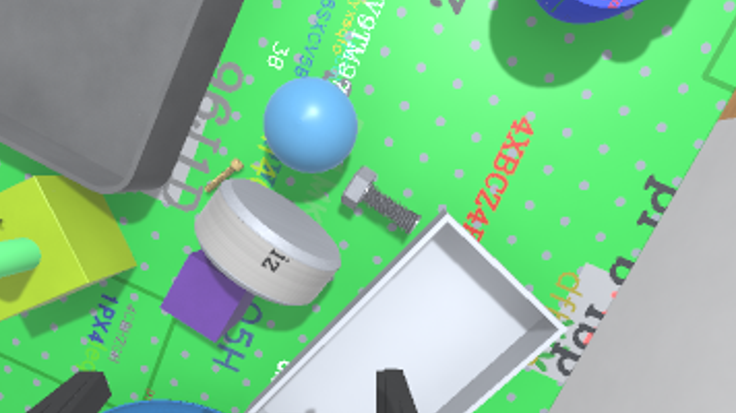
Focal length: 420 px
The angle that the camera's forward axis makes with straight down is 8°.
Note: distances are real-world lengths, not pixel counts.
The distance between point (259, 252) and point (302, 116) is 7.8 cm.
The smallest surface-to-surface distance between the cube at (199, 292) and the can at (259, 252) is 1.8 cm.
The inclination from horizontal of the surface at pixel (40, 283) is 0°.
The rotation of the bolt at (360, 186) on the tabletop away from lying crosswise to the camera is 33°.
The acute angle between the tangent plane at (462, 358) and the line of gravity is 90°.
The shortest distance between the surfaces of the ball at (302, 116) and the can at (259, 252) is 2.2 cm.
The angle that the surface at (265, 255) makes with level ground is 12°.
